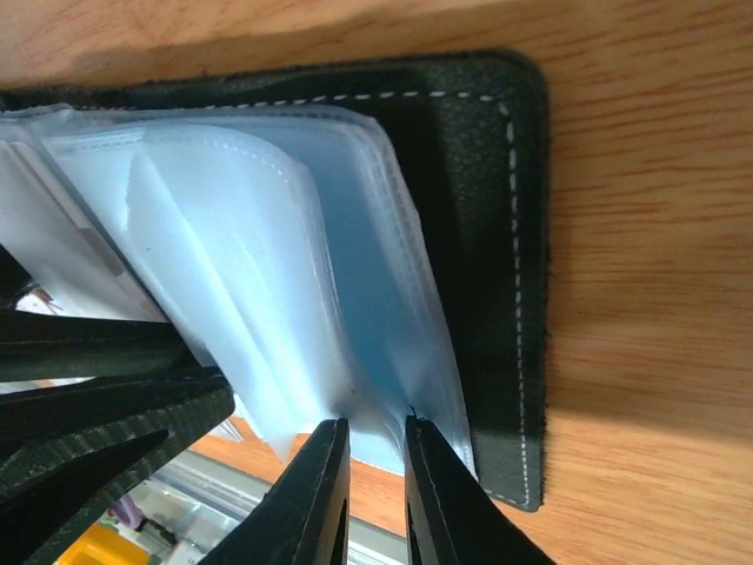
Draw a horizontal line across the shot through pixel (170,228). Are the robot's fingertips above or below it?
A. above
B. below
B. below
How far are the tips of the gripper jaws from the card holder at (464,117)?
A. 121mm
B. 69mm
B. 69mm
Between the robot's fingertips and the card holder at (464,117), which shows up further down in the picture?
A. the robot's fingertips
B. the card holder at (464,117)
A. the robot's fingertips
